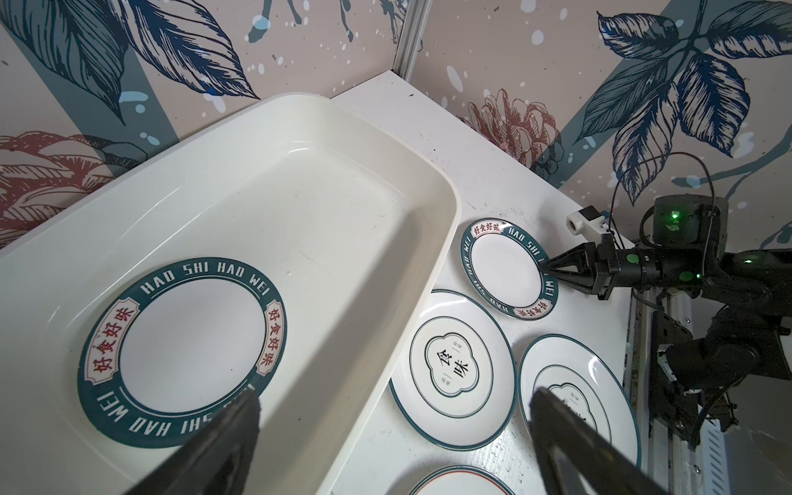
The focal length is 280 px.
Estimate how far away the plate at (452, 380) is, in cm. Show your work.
Real size ≈ 17.4 cm
Edge pixels: (430, 440), (489, 314)
Size in the image = √((489 - 430)² + (440 - 314)²) = 139 px
Depth = focal length · real size / size in the image = 280 · 17.4 / 139 = 35.1 cm
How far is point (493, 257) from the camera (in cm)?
48.9
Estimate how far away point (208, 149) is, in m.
0.349
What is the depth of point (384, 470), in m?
0.295
